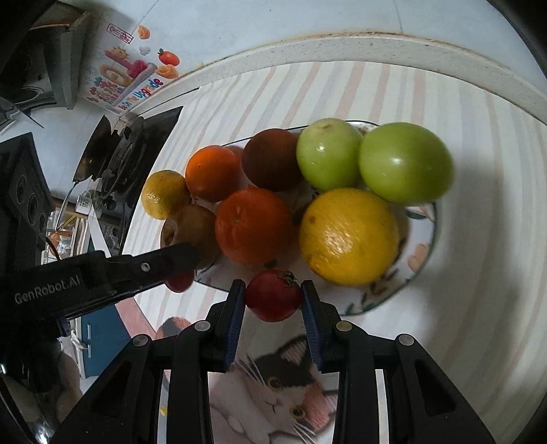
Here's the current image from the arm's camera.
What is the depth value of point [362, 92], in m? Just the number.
0.184
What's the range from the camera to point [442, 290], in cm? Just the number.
11.6
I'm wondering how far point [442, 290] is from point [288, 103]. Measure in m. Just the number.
0.261
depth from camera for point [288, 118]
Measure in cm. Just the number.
22.6
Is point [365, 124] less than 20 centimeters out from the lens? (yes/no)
yes
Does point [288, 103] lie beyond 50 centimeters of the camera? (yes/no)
no
